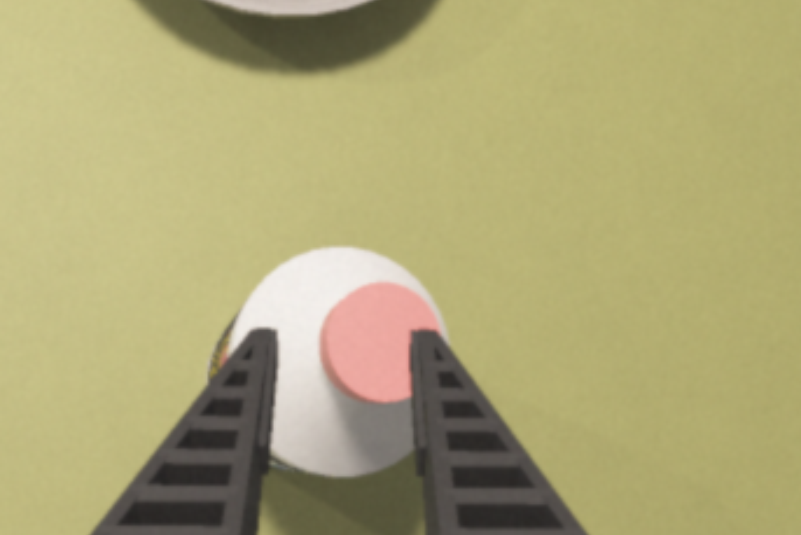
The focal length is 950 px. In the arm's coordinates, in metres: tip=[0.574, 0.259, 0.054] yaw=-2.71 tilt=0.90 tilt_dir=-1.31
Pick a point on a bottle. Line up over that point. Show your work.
Bottle: at (349, 358)
Going straight down, the gripper lands at: (256, 387)
Offset right in the picture ≈ 0.018 m
Offset up in the picture ≈ 0.005 m
Picture right, in the arm's axes = (cos(yaw), sin(yaw)) = (cos(-2.71), sin(-2.71)) = (-0.908, -0.418)
Picture up, in the arm's axes = (-sin(yaw), cos(yaw)) = (0.418, -0.908)
Move = offset right × picture right + offset up × picture up = 0.018 × (-0.908, -0.418) + 0.005 × (0.418, -0.908) = (-0.014, -0.012) m
New position = tip + move = (0.574, 0.259) + (-0.014, -0.012) = (0.560, 0.247) m
Distance to move = √((-0.014)² + (-0.012)²) = 0.018 m
Lined up before moving (within 0.02 m)? 0.018 < 0.02, so yes
